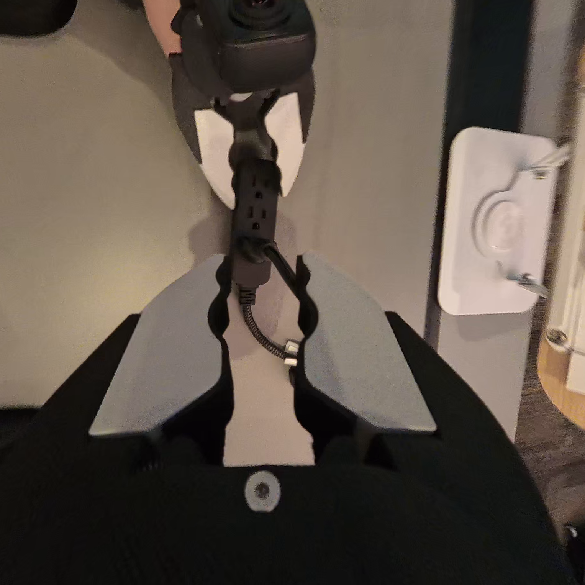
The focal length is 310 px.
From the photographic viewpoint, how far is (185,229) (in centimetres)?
28.8

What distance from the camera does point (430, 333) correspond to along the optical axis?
0.410 meters

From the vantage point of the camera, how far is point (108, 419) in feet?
0.208

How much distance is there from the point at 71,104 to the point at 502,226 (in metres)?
0.482

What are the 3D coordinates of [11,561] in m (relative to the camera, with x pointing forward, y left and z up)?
(0.044, 0.042, -0.040)

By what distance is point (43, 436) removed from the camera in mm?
60

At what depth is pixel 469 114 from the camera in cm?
37.3

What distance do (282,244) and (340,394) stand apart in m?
0.262

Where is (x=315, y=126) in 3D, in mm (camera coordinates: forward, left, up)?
(313, -23, 172)

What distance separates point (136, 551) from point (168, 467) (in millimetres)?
13

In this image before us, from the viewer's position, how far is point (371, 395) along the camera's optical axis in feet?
0.239

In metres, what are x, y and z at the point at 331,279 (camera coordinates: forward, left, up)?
(0.112, -0.014, 0.005)

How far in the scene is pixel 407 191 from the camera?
0.363 metres

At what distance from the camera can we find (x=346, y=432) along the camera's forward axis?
0.227 ft

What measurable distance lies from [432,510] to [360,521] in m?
0.012

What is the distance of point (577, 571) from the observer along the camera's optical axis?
1816mm

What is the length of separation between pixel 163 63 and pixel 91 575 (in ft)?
1.101
